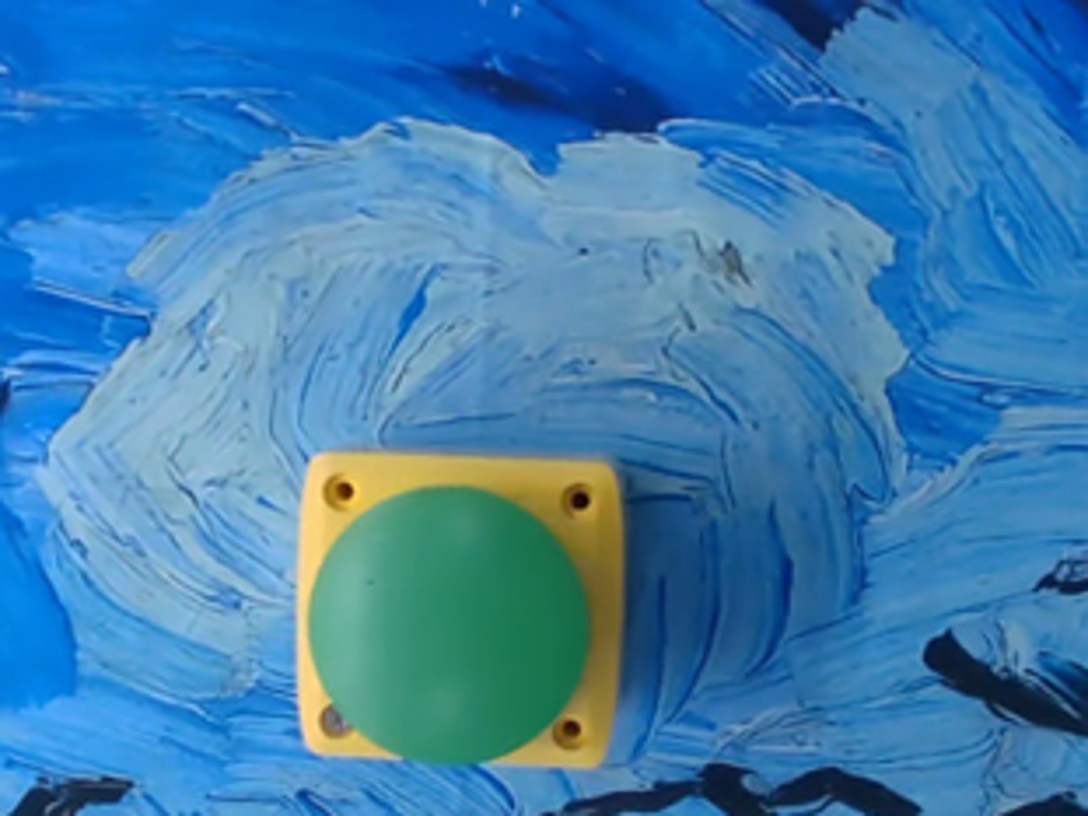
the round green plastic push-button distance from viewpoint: 33.0cm.
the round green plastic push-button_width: 5.8cm.
